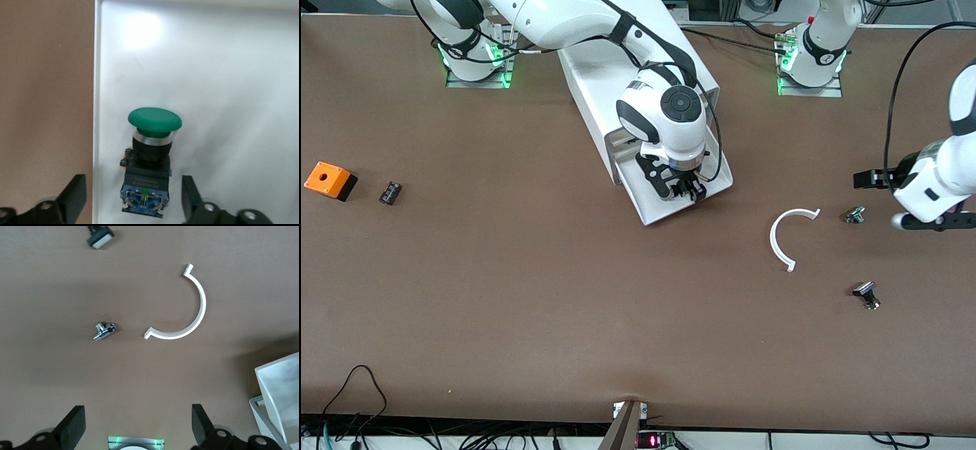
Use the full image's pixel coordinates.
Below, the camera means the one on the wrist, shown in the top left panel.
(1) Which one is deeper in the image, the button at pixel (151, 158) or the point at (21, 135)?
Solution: point at (21, 135)
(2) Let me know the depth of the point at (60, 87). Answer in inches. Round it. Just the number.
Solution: 10
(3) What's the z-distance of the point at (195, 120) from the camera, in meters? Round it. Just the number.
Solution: 0.21
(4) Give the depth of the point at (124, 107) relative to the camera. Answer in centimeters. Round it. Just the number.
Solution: 21
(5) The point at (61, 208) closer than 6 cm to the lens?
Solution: No
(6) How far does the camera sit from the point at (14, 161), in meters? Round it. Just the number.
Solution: 0.28
